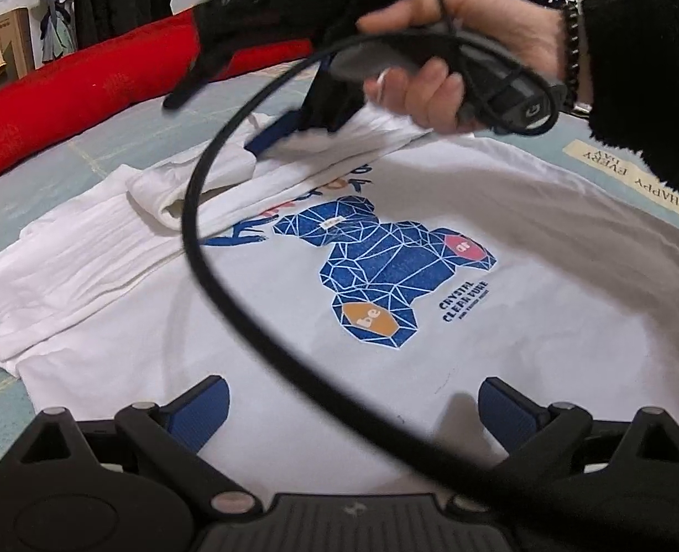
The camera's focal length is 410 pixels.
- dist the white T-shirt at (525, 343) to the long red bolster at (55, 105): 62.2 centimetres
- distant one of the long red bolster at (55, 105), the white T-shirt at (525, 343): The long red bolster
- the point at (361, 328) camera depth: 18.5 centimetres
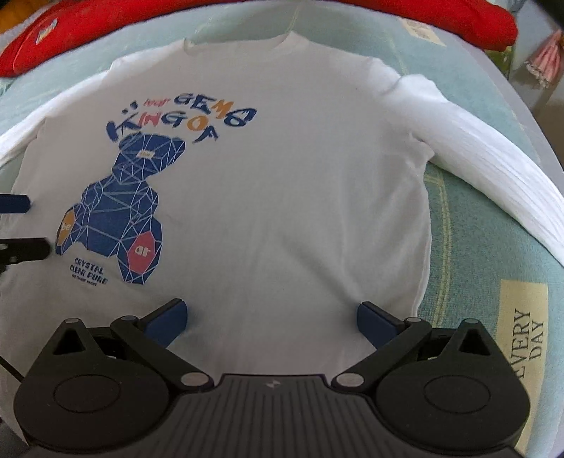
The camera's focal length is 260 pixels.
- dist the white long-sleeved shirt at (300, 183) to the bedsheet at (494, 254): 15.4 centimetres
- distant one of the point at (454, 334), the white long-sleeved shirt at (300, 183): The white long-sleeved shirt at (300, 183)
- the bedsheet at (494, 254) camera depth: 14.7 centimetres
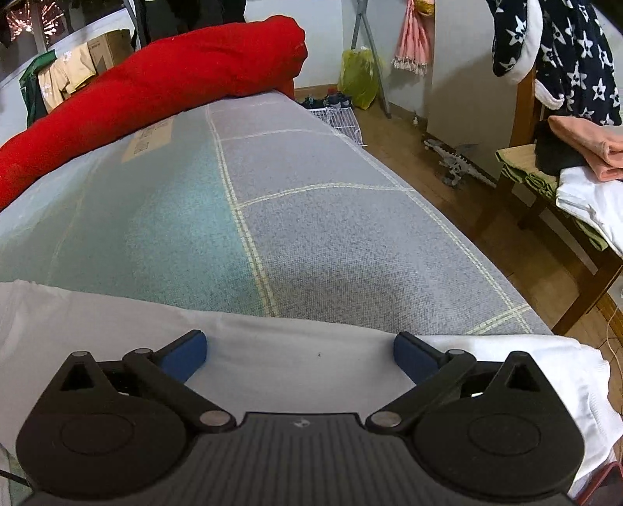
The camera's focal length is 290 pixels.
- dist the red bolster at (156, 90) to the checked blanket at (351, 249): 43.5 centimetres
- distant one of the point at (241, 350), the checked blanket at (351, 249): The checked blanket at (351, 249)
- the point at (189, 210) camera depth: 21.1 centimetres
